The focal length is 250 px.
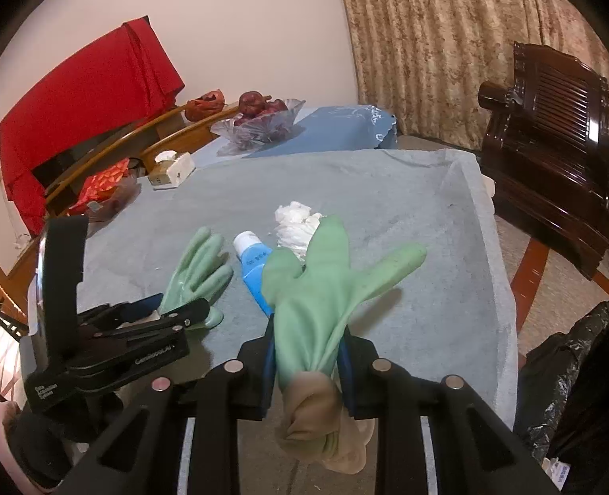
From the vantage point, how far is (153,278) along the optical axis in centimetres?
27.6

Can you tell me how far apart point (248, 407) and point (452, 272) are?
0.19 metres

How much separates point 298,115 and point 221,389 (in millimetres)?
939

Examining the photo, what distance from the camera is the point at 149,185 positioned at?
2.095 feet

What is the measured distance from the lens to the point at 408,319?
164mm

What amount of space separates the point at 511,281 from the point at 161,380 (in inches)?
39.48

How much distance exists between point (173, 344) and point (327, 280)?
10.3 centimetres

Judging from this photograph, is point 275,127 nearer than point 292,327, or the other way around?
point 292,327

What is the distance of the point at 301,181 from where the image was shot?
0.35 metres

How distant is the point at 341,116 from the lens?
2.341 ft

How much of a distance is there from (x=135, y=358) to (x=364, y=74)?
102.78 inches

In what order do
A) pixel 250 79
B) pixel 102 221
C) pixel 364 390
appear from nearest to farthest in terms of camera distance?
pixel 364 390
pixel 102 221
pixel 250 79

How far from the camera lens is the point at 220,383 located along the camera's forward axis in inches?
2.58

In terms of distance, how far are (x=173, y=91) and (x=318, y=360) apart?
146.6 cm

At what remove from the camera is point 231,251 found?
275 mm

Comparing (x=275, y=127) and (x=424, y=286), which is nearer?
(x=424, y=286)

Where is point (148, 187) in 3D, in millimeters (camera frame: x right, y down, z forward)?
(-472, -186, 618)

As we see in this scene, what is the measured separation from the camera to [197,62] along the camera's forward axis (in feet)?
3.89

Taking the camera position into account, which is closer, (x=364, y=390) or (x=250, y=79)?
(x=364, y=390)

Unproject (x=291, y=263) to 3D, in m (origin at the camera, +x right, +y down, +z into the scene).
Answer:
(-0.008, 0.010, 0.149)

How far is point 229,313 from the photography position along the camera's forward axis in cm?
20.6

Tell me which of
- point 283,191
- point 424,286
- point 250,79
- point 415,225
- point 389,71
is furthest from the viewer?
point 389,71

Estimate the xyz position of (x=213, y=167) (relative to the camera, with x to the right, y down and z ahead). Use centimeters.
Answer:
(-20.9, -18.6, 51.8)
